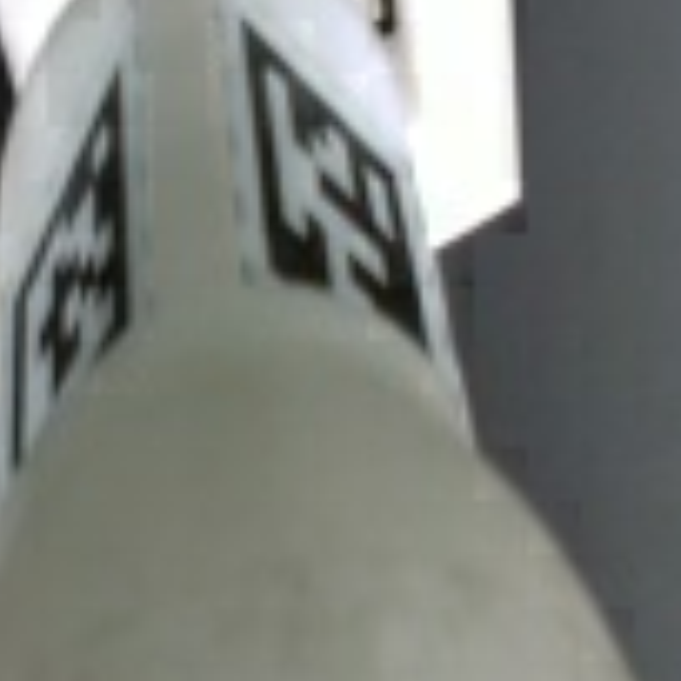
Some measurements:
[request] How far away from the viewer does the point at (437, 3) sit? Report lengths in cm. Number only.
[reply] 23.8
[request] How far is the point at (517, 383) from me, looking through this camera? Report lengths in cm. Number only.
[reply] 31.2
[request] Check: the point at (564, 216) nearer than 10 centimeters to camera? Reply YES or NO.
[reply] NO
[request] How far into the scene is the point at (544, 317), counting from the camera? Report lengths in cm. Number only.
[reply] 30.7
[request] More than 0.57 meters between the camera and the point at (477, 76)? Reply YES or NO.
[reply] NO
